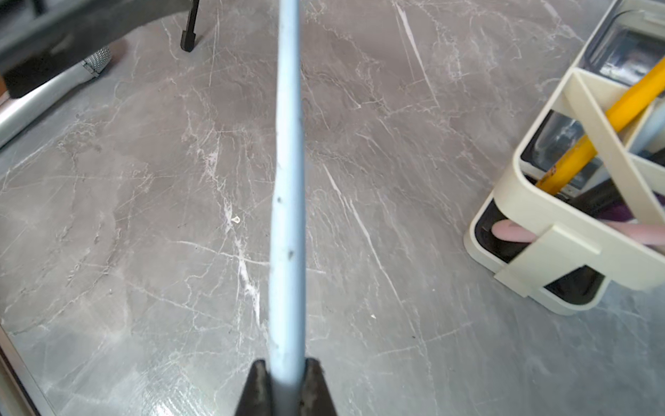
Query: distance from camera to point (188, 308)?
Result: ~29.0cm
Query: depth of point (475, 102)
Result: ~33.0cm
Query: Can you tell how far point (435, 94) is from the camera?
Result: ~33.8cm
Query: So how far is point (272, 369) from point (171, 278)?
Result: ~24.6cm
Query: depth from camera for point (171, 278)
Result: ~30.1cm
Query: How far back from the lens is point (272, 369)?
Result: ~9.0cm
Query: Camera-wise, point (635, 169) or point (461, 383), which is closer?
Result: point (635, 169)
